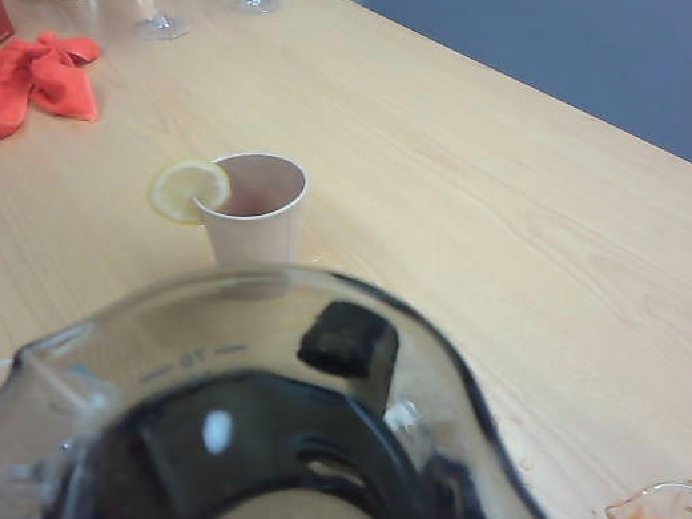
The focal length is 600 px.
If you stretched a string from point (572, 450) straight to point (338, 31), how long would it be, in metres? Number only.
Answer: 0.621
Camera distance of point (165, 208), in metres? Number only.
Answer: 0.380
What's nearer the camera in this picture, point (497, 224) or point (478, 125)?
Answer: point (497, 224)
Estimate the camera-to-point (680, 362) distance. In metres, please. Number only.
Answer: 0.417
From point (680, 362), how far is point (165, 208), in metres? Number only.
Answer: 0.355
